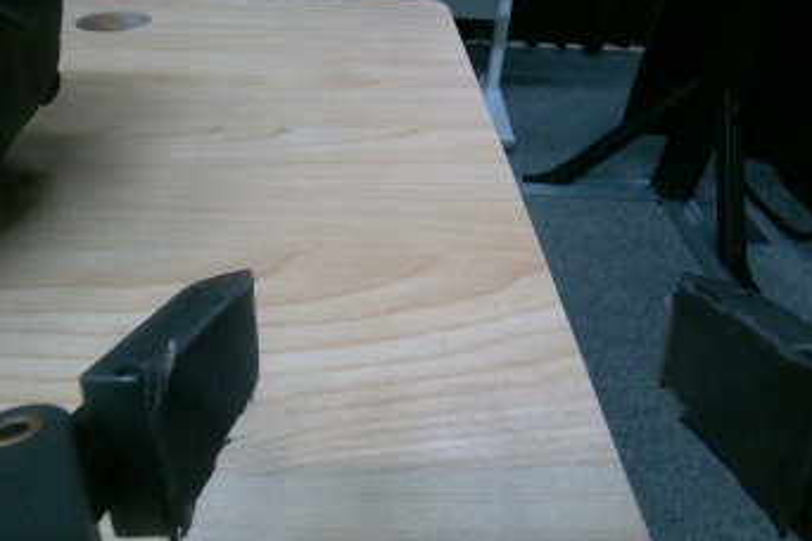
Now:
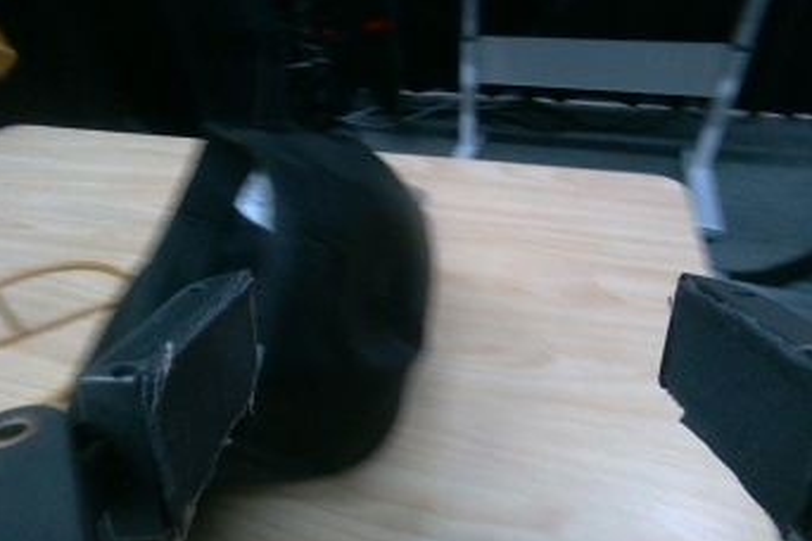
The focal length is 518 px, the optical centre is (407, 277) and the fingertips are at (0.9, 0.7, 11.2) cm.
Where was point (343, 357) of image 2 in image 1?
out of view
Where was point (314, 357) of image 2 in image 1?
out of view
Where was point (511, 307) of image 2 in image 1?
[245, 96]
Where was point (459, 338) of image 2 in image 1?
[171, 124]
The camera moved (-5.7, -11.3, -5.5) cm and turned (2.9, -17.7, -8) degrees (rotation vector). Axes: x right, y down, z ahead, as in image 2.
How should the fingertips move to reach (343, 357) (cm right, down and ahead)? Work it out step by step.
Match in image 1: out of view, so can't triangulate
Estimated depth ≈ 20.3 cm
Right of the camera = (x - centre x) × depth / focal length = (343 - 407) × 20.3 / 518 = -2.5 cm
Down from the camera = (y - centre y) × depth / focal length = (357 - 277) × 20.3 / 518 = 3.1 cm
Offset = (right, down, depth) - fingertips = (-2.5, 3.1, 20.3) - (0.9, 0.7, 11.2) = (-3.4, 2.4, 9.1) cm
Is that point where the fingertips would close? no
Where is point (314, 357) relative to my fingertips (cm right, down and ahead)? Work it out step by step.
Match in image 1: out of view, so can't triangulate
Estimated depth ≈ 19.4 cm
Right of the camera = (x - centre x) × depth / focal length = (314 - 407) × 19.4 / 518 = -3.5 cm
Down from the camera = (y - centre y) × depth / focal length = (357 - 277) × 19.4 / 518 = 3.0 cm
Offset = (right, down, depth) - fingertips = (-3.5, 3.0, 19.4) - (0.9, 0.7, 11.2) = (-4.4, 2.3, 8.2) cm
Is that point where the fingertips would close? no
